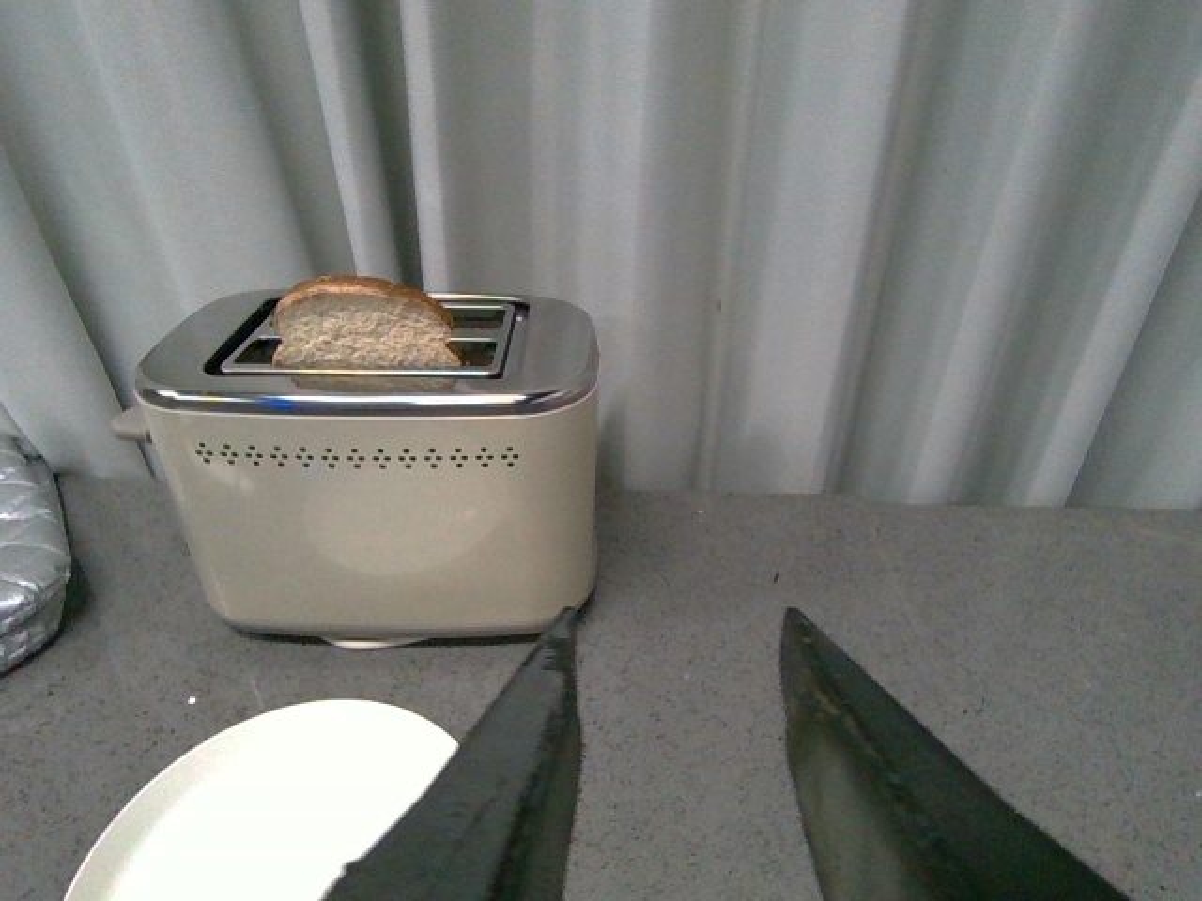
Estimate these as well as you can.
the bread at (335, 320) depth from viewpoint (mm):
395
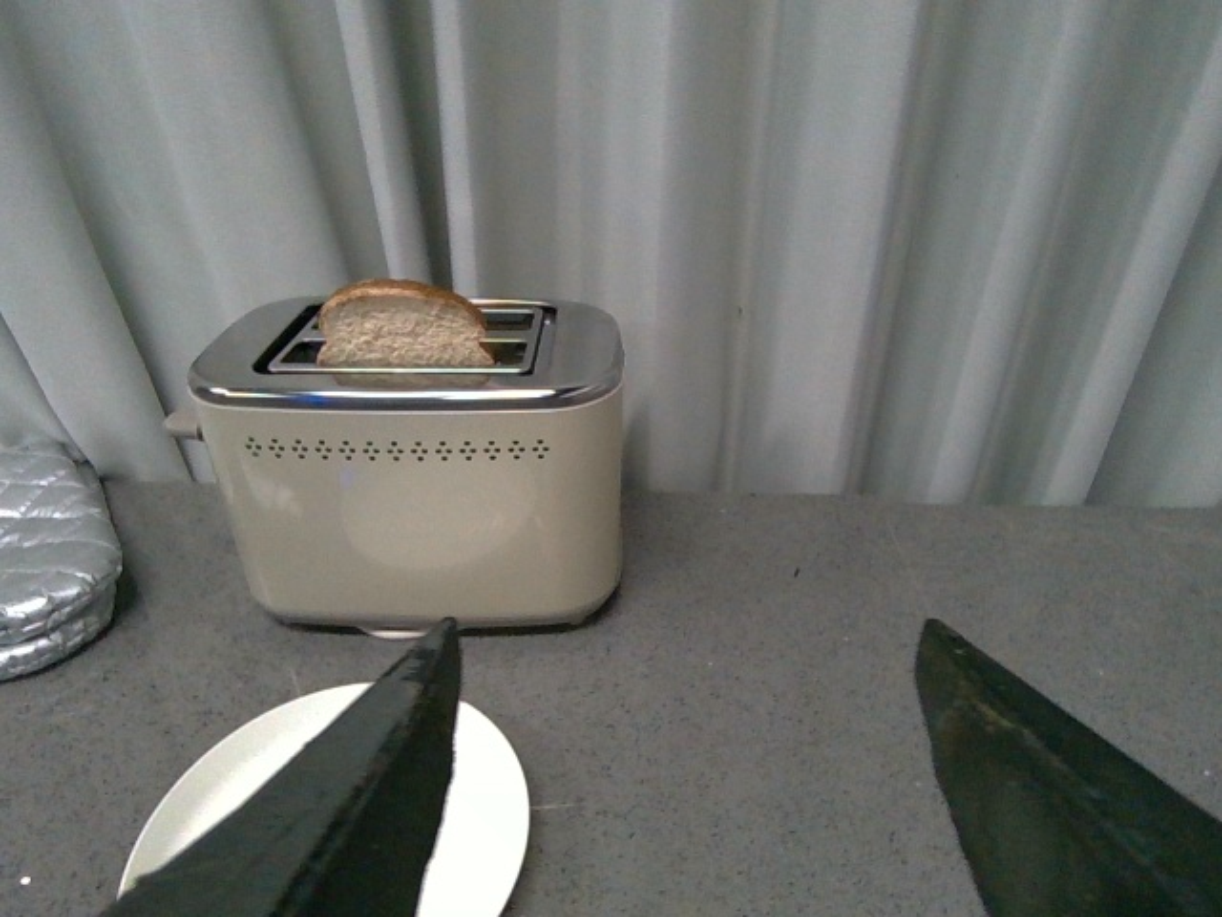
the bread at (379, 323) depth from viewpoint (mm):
427
